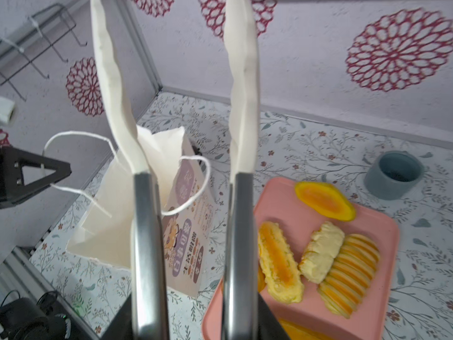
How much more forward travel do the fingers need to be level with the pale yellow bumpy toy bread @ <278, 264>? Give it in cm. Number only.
22.3
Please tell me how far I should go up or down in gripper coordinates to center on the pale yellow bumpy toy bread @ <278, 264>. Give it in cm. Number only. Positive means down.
24.3
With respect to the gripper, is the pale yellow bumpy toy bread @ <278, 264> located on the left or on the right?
right
